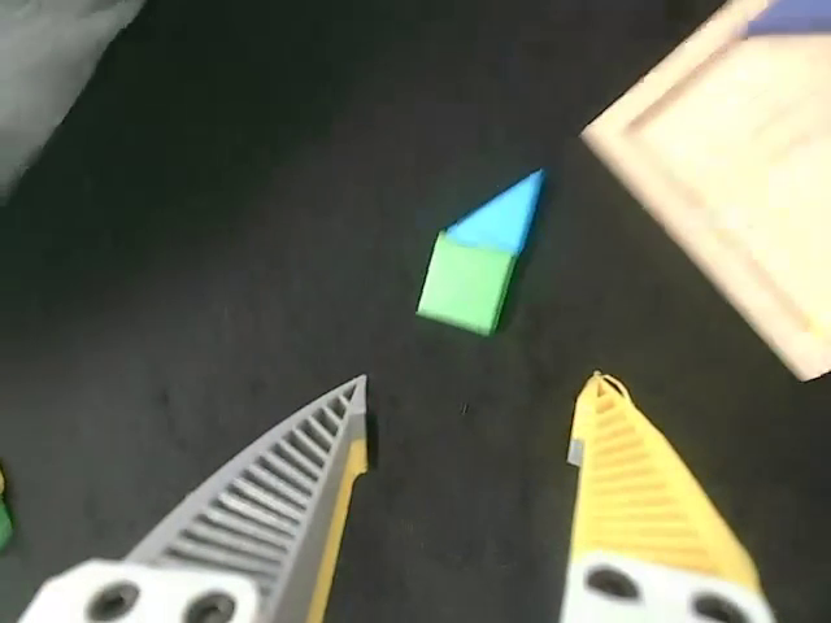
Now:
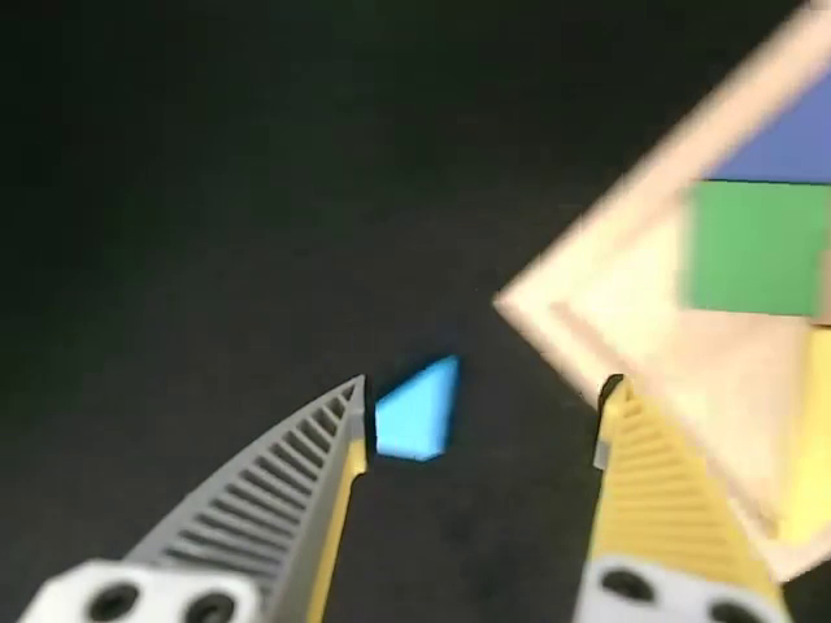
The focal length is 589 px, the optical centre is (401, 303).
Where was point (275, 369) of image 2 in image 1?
[405, 191]
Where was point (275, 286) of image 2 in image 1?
[415, 130]
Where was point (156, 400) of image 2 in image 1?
[321, 216]
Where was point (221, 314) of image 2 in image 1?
[375, 152]
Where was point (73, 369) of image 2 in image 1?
[272, 194]
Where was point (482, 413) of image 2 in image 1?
[553, 224]
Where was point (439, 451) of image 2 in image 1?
[516, 254]
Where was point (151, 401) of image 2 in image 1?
[317, 217]
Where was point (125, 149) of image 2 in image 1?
[337, 43]
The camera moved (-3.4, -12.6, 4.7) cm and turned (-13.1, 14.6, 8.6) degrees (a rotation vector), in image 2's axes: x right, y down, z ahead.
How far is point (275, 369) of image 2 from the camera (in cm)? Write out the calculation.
Same point in image 1: (405, 191)
Lens distortion: small
Corrected for the turn = (405, 191) rotated by (13.1, -14.6, -8.6) degrees = (216, 48)
Shift in y = 48 - 369 = -321 px
Pixels from centre = 48 - 303 = -255 px
Depth = (focal length * move down - pixels from centre * move ahead) / shift = (589 * (-12.6) - (-255) * 4.7) / (-321) = (-7421.4 - (-1198.5)) / (-321) = -6222.9 / (-321) = 19.4 cm
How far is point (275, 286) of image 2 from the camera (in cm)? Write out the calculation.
Same point in image 1: (415, 130)
Lens distortion: small
Corrected for the turn = (415, 130) rotated by (13.1, -14.6, -8.6) degrees = (214, -27)
Shift in y = -27 - 286 = -313 px
Pixels from centre = -27 - 303 = -330 px
Depth = (focal length * move down - pixels from centre * move ahead) / shift = (589 * (-12.6) - (-330) * 4.7) / (-313) = (-7421.4 - (-1551)) / (-313) = -5870.4 / (-313) = 18.8 cm
